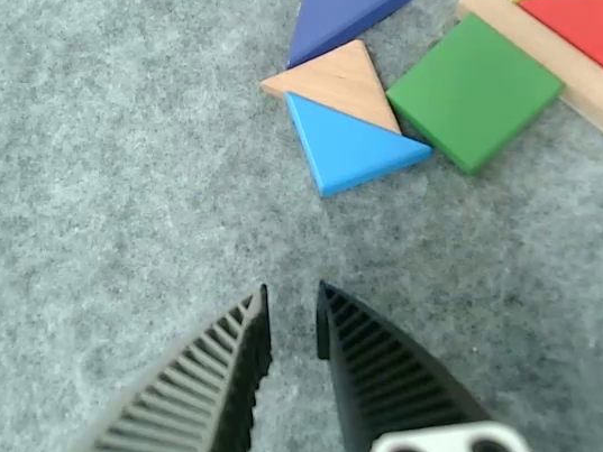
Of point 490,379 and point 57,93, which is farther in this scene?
point 57,93

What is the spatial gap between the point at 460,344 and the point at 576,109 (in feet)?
0.242

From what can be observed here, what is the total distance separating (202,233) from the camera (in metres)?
0.159

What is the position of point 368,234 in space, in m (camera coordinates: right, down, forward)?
(0.020, 0.003, 0.149)

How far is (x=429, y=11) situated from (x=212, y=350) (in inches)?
4.82

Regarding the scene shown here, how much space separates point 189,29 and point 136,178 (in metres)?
0.055

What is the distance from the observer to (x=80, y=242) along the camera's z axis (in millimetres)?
166

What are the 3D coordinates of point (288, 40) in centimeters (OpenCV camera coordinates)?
(-0.4, -6.1, 16.7)

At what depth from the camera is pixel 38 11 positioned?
0.628ft

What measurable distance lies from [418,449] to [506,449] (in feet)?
0.042

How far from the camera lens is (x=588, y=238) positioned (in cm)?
13.8

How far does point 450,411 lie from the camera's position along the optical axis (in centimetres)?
8.4

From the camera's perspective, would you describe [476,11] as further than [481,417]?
Yes

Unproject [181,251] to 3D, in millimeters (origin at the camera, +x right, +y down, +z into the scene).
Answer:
(-37, 8, 159)

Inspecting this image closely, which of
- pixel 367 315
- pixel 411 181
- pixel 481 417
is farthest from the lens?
pixel 411 181

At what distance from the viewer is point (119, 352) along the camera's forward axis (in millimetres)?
157

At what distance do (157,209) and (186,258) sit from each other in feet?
0.063

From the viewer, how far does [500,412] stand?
135 millimetres

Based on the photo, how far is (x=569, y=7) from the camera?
143 mm

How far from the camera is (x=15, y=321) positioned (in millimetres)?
165

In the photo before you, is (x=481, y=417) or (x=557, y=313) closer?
(x=481, y=417)

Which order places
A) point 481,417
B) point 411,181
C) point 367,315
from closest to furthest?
point 481,417 < point 367,315 < point 411,181
